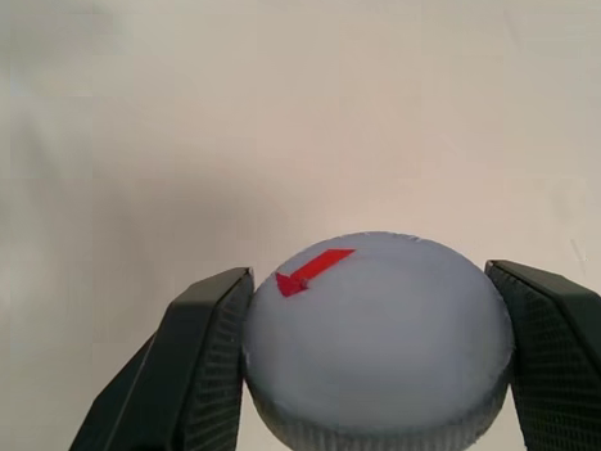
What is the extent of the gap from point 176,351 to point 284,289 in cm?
2.8

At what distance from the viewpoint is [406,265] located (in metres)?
0.093

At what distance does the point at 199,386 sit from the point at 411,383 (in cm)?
3.1

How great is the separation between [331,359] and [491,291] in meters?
0.033

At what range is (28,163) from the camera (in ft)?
0.780

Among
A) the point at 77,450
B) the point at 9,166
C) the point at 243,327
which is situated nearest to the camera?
the point at 77,450

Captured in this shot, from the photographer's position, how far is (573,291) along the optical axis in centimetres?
7.5

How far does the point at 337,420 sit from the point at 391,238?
4.0 cm

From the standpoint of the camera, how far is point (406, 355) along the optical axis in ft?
0.253

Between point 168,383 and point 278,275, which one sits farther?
point 278,275

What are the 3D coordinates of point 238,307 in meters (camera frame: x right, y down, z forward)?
(-0.011, 0.014, 0.089)

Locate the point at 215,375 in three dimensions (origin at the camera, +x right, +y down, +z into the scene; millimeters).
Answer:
(-12, 21, 71)

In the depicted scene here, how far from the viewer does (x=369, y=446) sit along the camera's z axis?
2.79 inches

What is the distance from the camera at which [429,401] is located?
2.85 inches

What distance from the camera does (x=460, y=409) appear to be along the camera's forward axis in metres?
0.072

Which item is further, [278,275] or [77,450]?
[278,275]

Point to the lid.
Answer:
[376,348]

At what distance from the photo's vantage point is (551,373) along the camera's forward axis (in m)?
0.071
